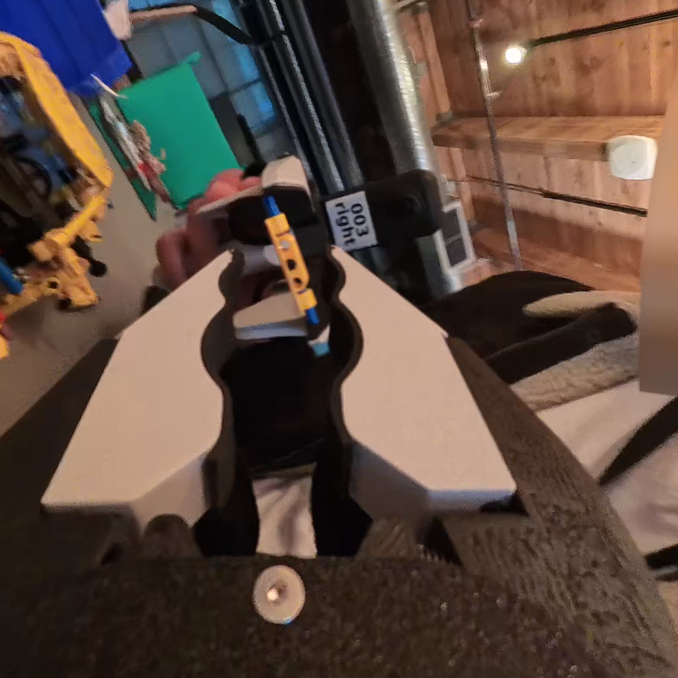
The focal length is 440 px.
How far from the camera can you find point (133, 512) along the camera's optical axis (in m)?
0.063

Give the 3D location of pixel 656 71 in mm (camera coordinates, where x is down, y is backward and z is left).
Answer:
(-1582, -2616, -1821)

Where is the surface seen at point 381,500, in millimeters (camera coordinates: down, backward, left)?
(25, -74, -6)

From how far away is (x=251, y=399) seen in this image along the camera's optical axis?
1.366 ft

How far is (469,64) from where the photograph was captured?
149.46 inches

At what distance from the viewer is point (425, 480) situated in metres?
0.070

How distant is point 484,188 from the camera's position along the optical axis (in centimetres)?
460.2

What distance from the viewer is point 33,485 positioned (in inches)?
2.47

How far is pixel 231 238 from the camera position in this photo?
0.255 metres

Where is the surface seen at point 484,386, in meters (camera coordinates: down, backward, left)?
(0.008, -0.088, -0.027)

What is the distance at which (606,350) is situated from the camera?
0.335 m

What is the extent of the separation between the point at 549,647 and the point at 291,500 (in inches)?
12.19

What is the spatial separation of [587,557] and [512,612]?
0.66 inches

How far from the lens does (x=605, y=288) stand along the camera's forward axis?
370.2 centimetres

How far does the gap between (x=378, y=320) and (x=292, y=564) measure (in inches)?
2.27

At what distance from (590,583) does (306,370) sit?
0.369 m
